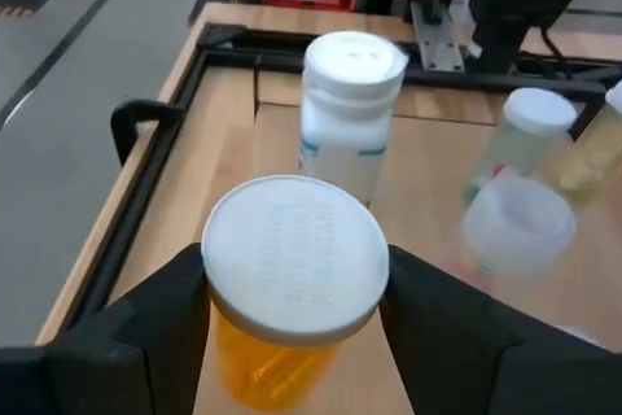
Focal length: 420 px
> Jaw opening for the cap in inches?
1.7
> How far does the orange bottle at [290, 291] lie from the point of view of this shot in inches?
3.6
> depth check: the white bottle at [349, 106] vs the cap, which is farther
white bottle
